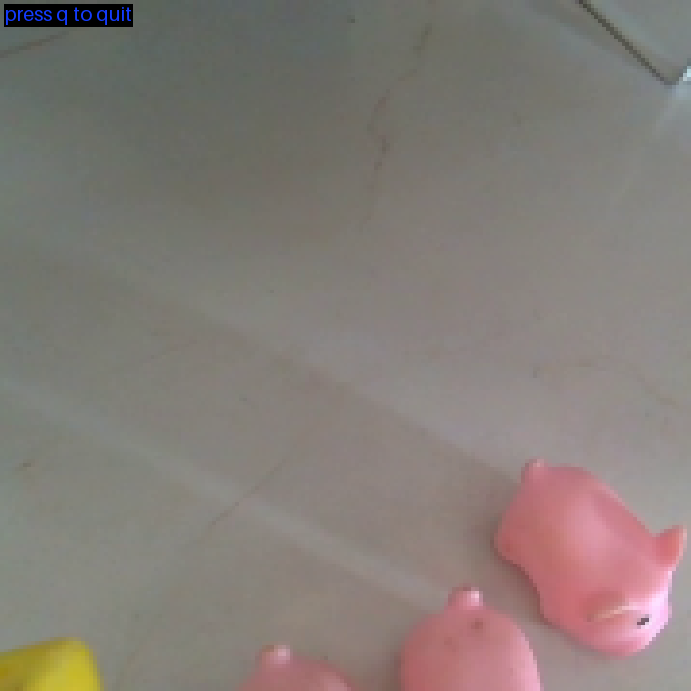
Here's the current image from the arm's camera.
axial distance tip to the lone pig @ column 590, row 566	5 cm
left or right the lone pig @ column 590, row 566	right
